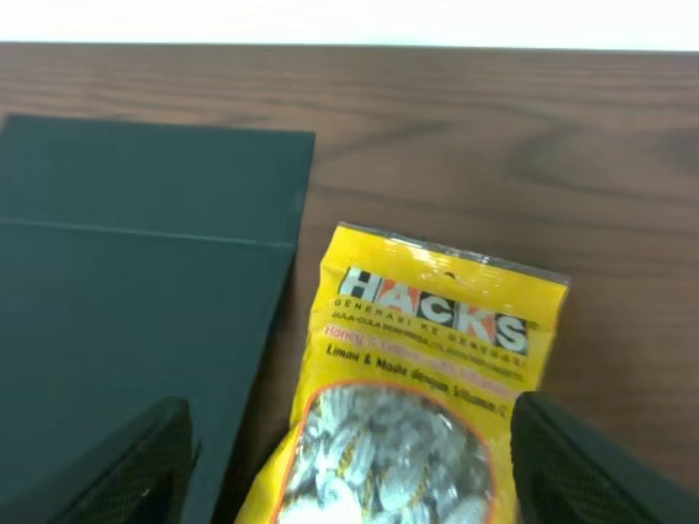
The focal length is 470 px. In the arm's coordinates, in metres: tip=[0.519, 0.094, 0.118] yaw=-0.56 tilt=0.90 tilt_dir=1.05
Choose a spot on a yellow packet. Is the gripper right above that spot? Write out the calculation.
Yellow packet: at (431, 328)
Spot straight below the gripper: (357, 466)
Gap right in the picture ≈ 0.032 m
Gap up in the picture ≈ 0.056 m
Picture right, in the arm's axes = (cos(yaw), sin(yaw)) = (cos(-0.56), sin(-0.56)) = (0.847, -0.531)
Picture up, in the arm's axes = (-sin(yaw), cos(yaw)) = (0.531, 0.847)
Move = gap right · picture right + gap up · picture up = 0.032 · (0.847, -0.531) + 0.056 · (0.531, 0.847) = (0.057, 0.030) m
Goal = tip + move = (0.519, 0.094) + (0.057, 0.030) = (0.576, 0.124) m
Distance to move = √(0.057² + 0.030²) = 0.064 m
Lined up (within 0.02 m)? 0.064 ≥ 0.02, so no
